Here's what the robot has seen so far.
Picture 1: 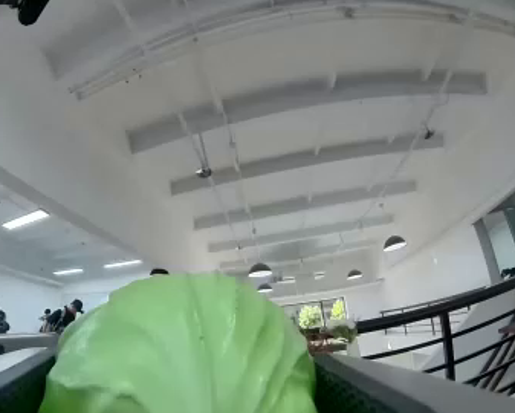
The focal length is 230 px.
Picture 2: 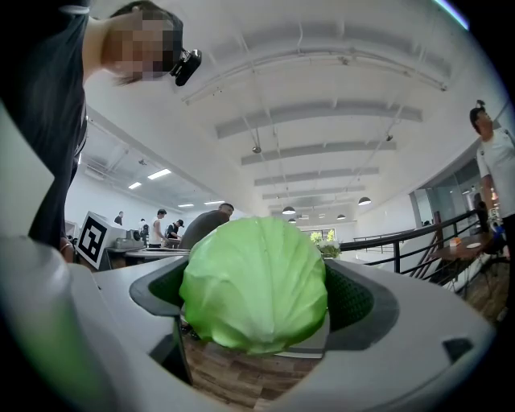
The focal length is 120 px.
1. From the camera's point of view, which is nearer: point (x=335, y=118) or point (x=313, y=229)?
point (x=335, y=118)
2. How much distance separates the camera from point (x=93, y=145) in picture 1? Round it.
226 centimetres
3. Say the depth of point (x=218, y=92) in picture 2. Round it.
165 centimetres
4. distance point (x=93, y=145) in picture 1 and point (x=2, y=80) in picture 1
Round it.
129 centimetres
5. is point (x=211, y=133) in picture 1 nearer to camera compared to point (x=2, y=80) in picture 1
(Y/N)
N
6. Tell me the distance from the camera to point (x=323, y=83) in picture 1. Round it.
298 centimetres
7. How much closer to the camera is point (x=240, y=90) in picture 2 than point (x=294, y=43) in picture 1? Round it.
60 centimetres
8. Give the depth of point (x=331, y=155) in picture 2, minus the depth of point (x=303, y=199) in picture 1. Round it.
-208 centimetres
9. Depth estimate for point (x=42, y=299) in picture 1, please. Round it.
483 centimetres
